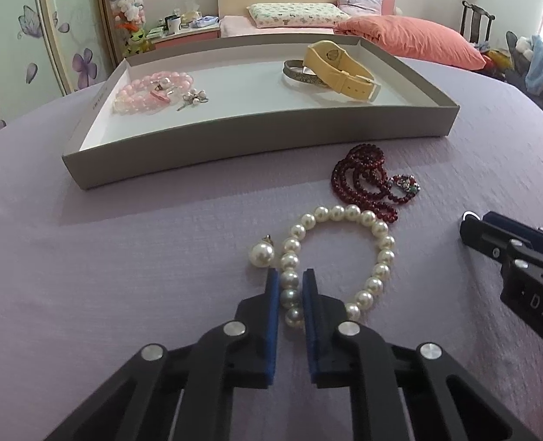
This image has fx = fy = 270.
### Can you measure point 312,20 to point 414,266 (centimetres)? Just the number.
177.3

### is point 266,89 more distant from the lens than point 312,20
No.

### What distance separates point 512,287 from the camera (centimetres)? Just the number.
6.5

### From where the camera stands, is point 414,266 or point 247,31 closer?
point 414,266

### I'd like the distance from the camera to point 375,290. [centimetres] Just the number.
12.0

